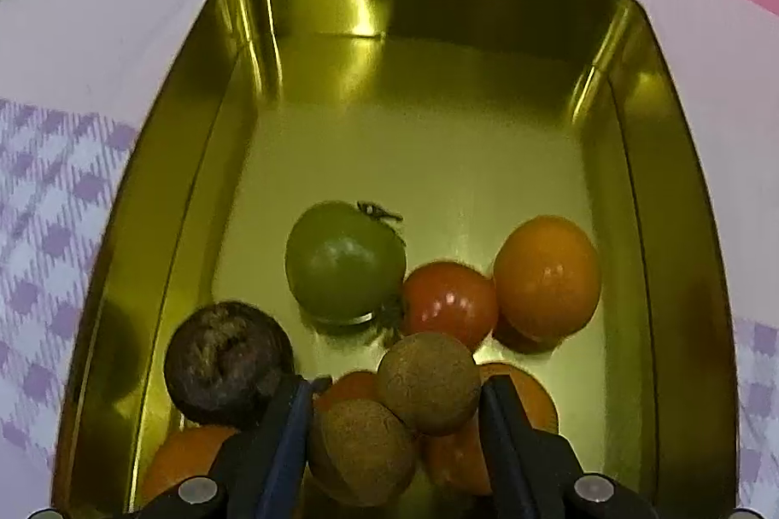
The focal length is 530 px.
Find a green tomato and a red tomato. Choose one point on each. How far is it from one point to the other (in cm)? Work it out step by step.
Green tomato: at (345, 260), depth: about 15.0 cm
Red tomato: at (449, 305), depth: about 15.0 cm
Offset in the image plane: about 3.2 cm
Depth offset = 15.0 - 15.0 = 0.0 cm
Distance = sqrt(offset in the image plane^2 + depth offset^2) = sqrt(3.2^2 + 0.0^2) = 3.2 cm
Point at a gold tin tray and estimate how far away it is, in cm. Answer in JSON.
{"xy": [691, 154], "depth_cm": 15.0}
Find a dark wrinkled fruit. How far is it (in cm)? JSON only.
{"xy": [227, 364], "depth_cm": 14.1}
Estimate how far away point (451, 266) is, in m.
0.155
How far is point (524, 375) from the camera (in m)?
0.142
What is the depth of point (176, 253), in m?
0.177
